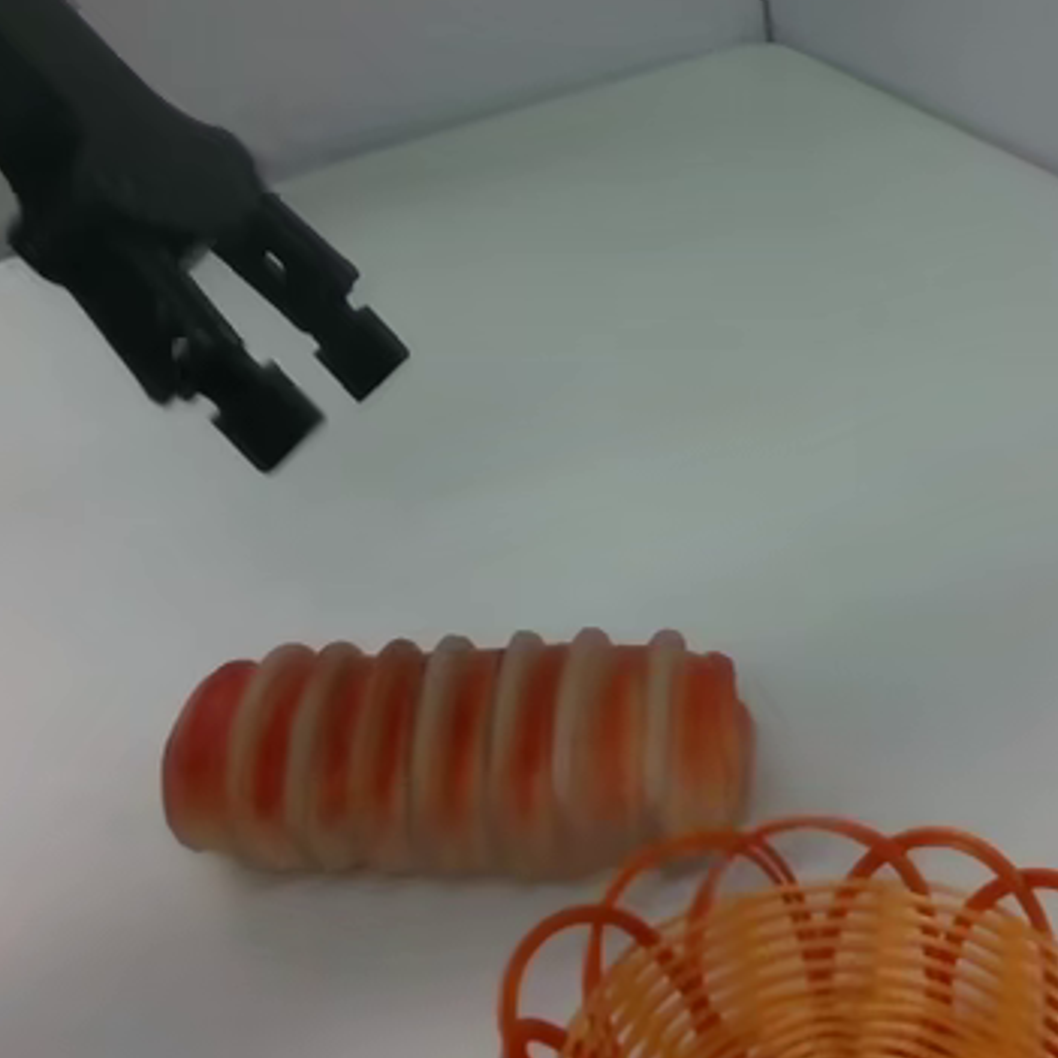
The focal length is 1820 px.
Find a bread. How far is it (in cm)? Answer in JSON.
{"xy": [453, 743], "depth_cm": 43.2}
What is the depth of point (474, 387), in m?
0.660
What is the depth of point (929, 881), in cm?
41.7
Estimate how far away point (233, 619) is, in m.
0.556
